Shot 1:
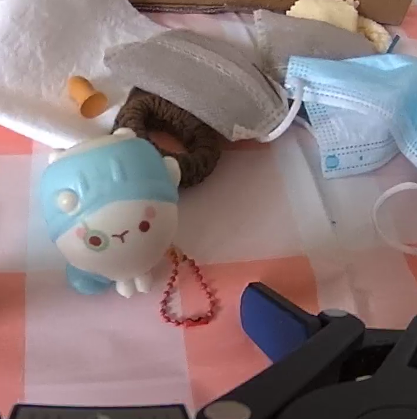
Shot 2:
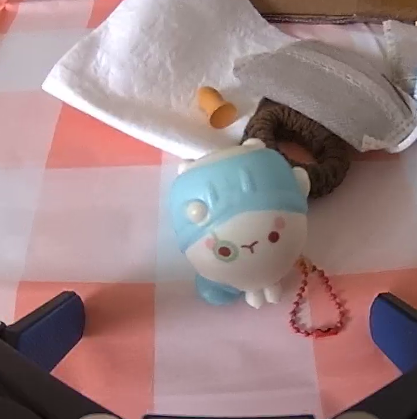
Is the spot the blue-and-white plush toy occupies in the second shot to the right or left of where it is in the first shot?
right

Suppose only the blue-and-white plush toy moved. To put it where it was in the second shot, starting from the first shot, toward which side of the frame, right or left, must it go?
right

